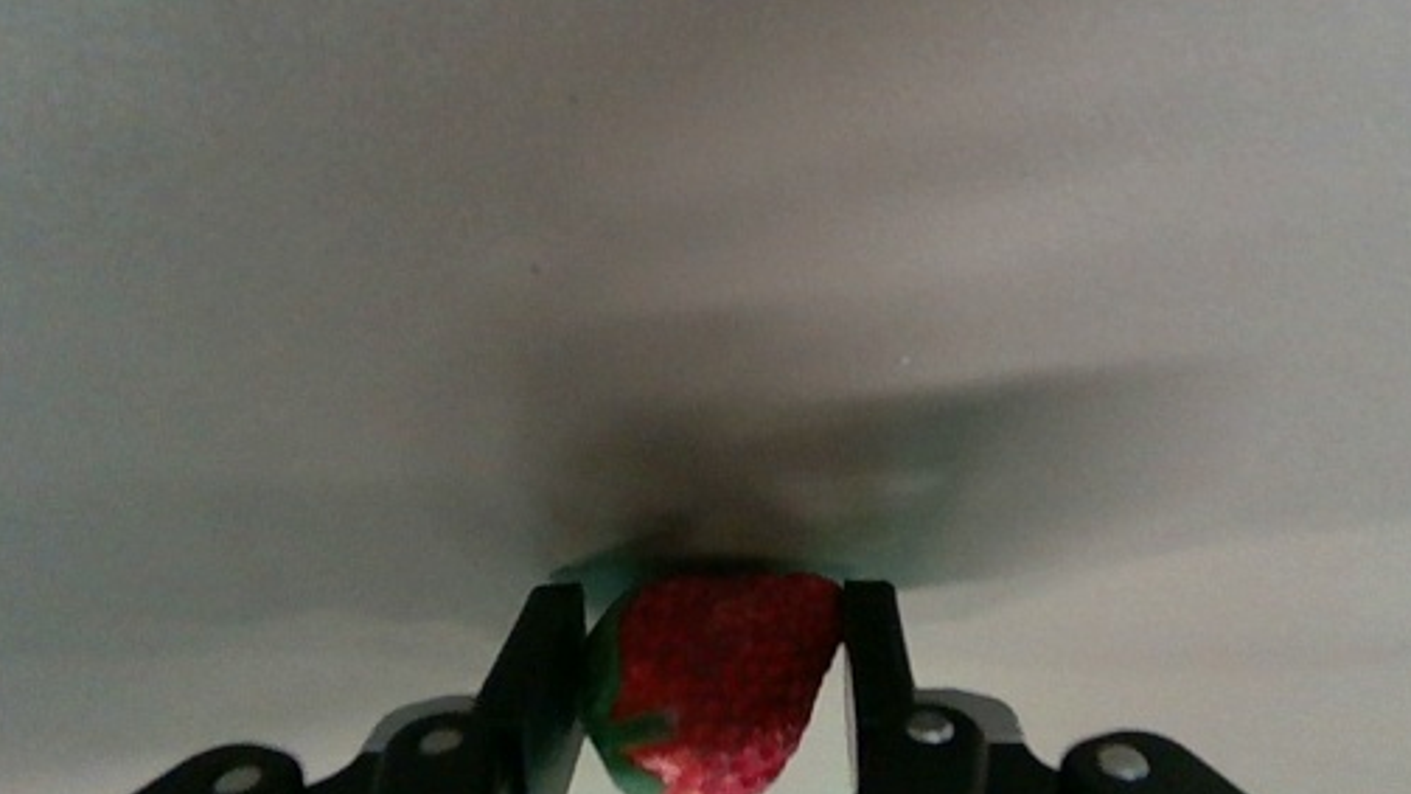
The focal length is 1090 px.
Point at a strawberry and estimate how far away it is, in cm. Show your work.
Position in the image: (705, 660)
Opposite edges: (587, 691), (817, 691)
Size in pixels = 817 - 587 = 230 px
True size: about 2.9 cm
Distance from the camera = focal length * true size / size in pixels = 1090 * 2.9 / 230 = 13.7 cm
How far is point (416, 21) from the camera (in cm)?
9.2
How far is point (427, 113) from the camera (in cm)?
9.8
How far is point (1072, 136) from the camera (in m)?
0.10
